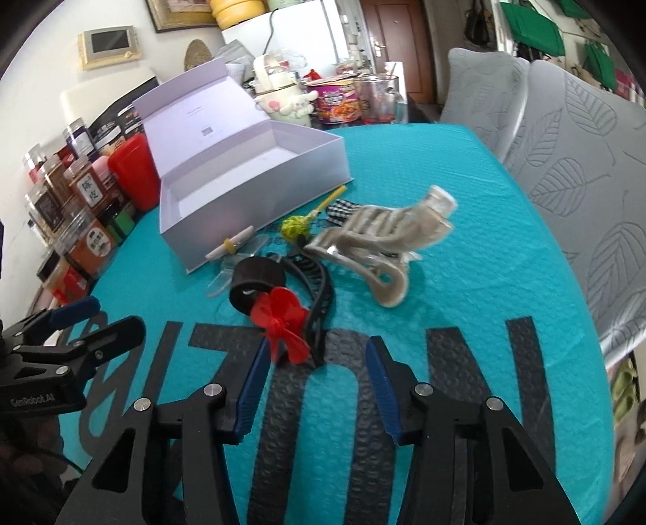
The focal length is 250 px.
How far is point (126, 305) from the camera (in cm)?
23.9
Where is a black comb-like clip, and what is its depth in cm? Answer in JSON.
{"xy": [319, 291], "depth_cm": 16.7}
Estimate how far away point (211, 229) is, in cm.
23.1
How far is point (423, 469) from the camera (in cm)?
4.3
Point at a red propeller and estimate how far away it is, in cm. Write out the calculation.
Position in the image: (283, 323)
Opposite edges: (268, 292), (304, 362)
Size in pixels = sqrt((304 - 268)^2 + (362 - 292)^2) = 79 px
Real size ≈ 4.7 cm
Depth = focal length * real size / size in pixels = 250 * 4.7 / 79 = 14.9 cm
